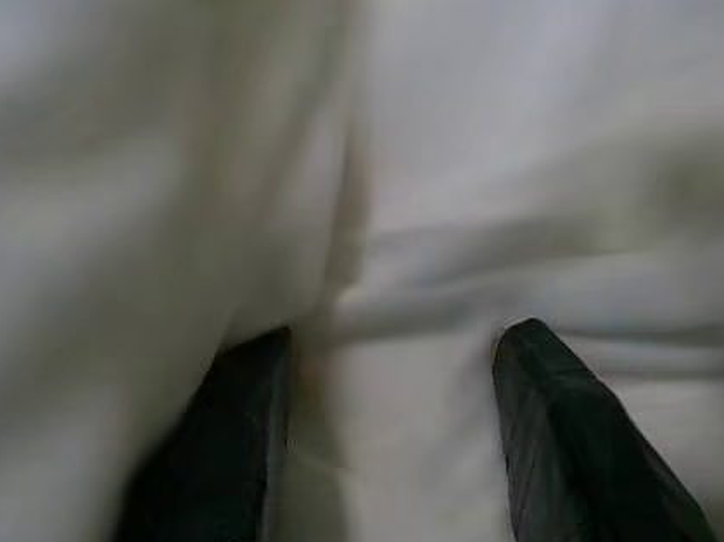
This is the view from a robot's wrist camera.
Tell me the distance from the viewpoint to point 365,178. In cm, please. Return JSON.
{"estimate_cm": 9.9}
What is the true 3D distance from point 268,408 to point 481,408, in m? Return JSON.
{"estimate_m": 0.037}
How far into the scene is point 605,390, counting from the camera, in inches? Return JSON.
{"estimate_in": 3.2}
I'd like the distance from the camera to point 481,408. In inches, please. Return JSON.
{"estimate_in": 4.0}
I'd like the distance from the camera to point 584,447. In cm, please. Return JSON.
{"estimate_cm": 7.4}
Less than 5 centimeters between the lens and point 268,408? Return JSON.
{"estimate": false}
